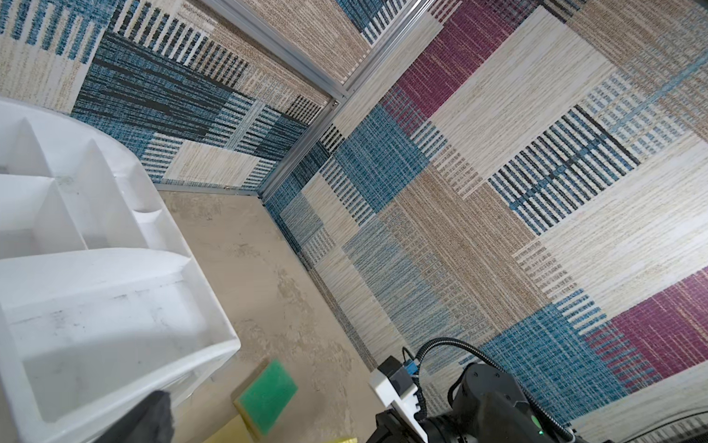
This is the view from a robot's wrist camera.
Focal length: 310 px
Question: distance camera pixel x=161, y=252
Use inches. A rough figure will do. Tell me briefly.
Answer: From the lens, pixel x=161, y=252 is about 10 in away.

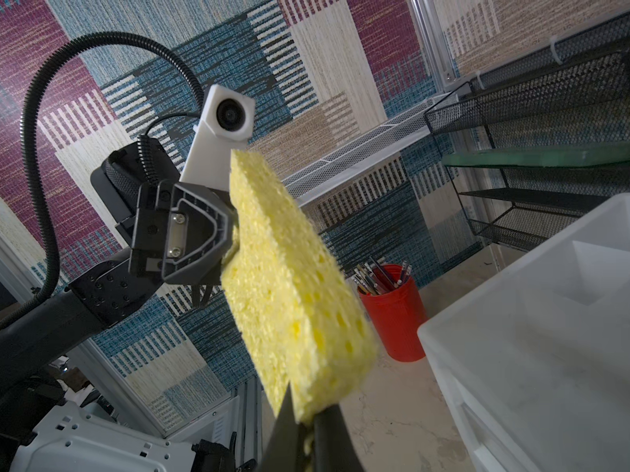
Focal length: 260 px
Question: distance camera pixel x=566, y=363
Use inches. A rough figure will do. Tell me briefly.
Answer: From the lens, pixel x=566, y=363 is about 8 in away.

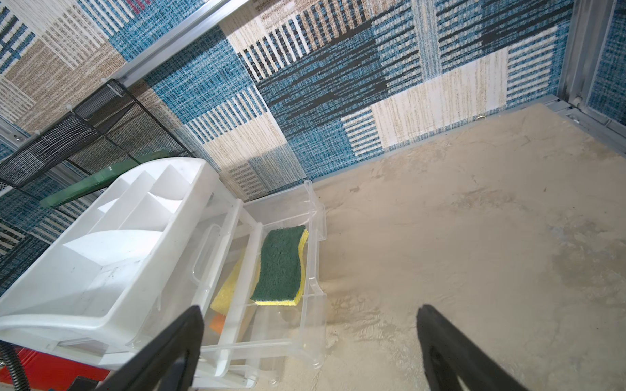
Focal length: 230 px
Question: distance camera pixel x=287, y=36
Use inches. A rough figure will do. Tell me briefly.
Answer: From the lens, pixel x=287, y=36 is about 17 in away.

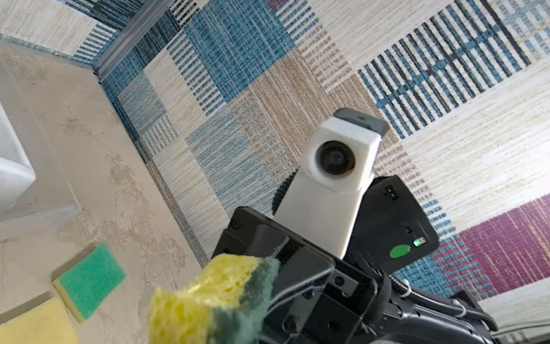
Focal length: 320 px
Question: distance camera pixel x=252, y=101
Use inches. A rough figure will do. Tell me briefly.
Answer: From the lens, pixel x=252, y=101 is about 31 in away.

